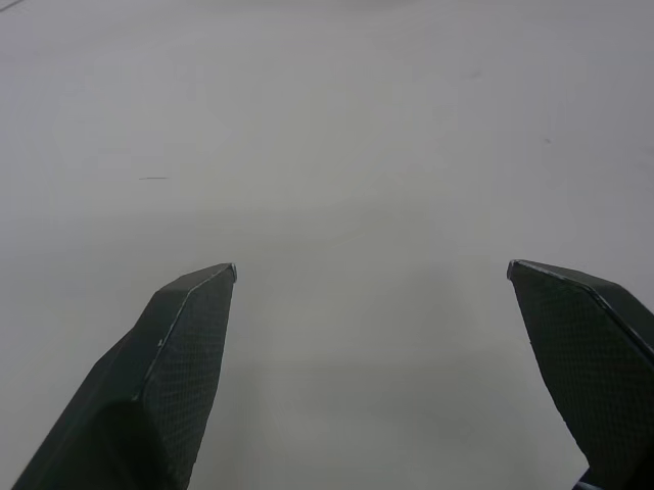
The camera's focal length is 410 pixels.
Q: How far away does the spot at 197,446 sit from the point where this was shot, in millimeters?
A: 72 mm.
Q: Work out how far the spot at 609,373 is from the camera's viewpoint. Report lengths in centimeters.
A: 6.4 cm.
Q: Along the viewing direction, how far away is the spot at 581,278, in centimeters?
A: 7.9 cm.
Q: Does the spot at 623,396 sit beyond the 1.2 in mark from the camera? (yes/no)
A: Yes.
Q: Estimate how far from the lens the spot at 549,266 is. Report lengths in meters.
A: 0.091 m.
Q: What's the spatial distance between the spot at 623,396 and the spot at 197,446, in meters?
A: 0.071 m.
